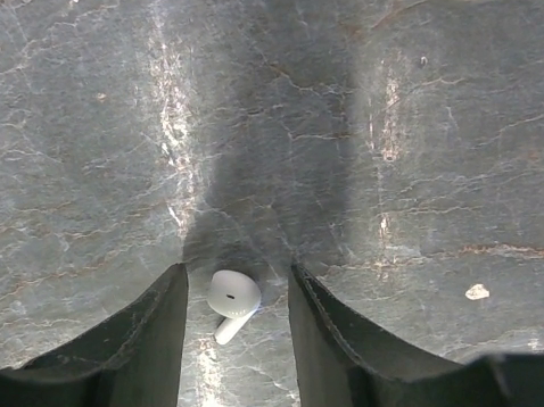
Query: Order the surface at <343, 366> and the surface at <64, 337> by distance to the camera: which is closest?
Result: The surface at <343, 366>
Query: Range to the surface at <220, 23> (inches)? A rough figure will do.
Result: 5 inches
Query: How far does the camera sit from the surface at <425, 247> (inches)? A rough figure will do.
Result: 6 inches
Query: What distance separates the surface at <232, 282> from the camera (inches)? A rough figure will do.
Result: 6 inches
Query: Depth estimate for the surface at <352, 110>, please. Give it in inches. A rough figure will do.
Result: 5 inches
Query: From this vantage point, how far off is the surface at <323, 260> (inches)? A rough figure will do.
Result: 6 inches
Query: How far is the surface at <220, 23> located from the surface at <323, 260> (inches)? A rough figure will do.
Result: 3 inches
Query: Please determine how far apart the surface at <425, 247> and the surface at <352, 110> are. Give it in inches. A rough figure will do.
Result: 2 inches
